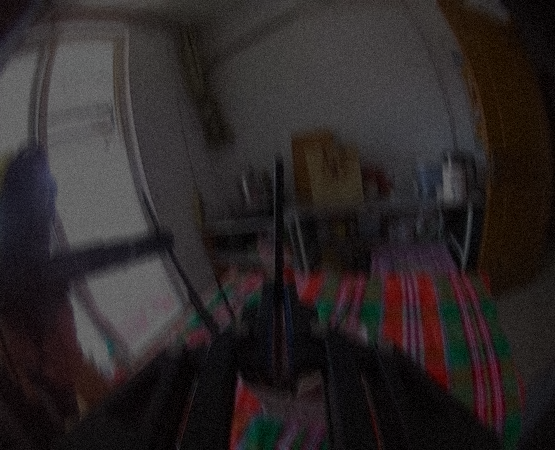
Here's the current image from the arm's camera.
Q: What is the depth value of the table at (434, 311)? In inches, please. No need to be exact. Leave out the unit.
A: 13
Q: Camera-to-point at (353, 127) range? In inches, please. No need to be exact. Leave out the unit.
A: 50
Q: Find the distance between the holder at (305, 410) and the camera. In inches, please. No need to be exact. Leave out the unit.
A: 8
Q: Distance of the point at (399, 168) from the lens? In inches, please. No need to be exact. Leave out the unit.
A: 48
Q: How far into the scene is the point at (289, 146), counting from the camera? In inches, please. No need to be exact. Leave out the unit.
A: 59
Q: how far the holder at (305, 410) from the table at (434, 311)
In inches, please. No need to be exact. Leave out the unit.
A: 13
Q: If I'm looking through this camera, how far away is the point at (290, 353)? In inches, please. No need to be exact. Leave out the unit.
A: 3
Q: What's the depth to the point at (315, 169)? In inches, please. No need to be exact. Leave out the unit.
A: 48
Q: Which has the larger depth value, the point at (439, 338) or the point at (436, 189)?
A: point at (436, 189)
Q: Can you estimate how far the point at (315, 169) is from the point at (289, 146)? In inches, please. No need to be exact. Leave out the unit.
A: 16
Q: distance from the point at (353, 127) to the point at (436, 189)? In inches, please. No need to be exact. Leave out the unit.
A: 27
